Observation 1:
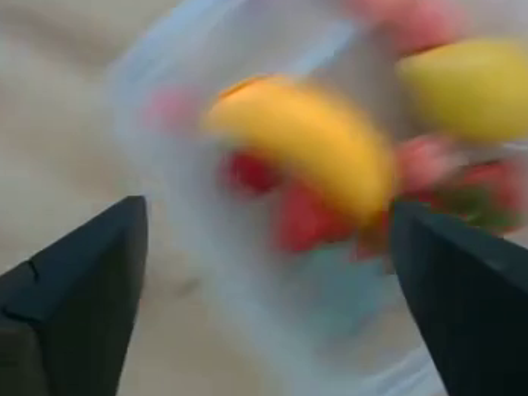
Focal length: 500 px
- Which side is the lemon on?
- right
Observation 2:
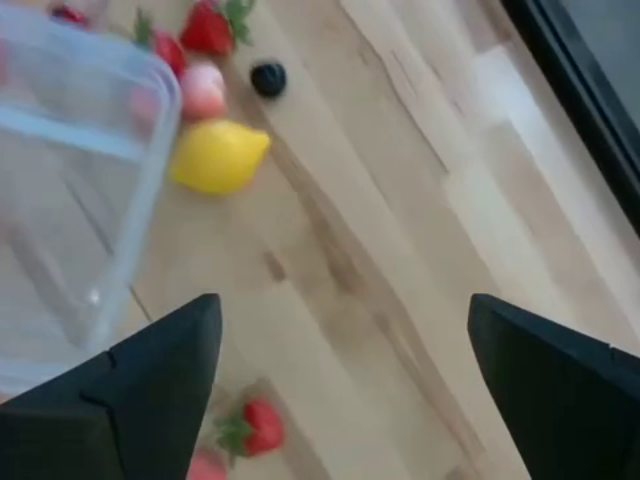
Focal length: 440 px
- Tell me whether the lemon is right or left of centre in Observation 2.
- left
